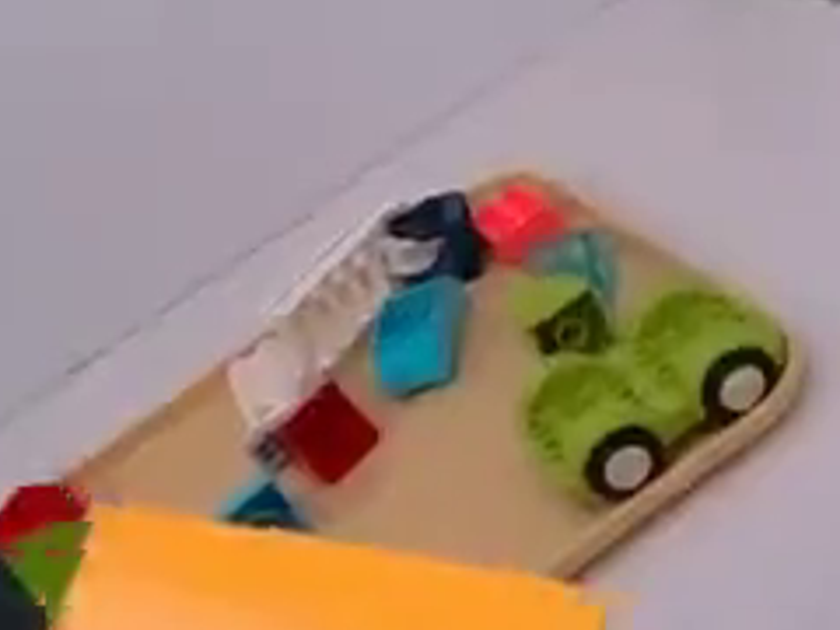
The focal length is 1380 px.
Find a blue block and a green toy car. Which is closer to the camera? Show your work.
Blue block: pixel (425, 320), depth ≈ 60.3 cm
Green toy car: pixel (610, 414), depth ≈ 47.3 cm
Comparison: 47.3 < 60.3
Answer: green toy car
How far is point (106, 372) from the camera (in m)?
0.786
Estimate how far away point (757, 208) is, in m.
0.587
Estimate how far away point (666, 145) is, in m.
0.667
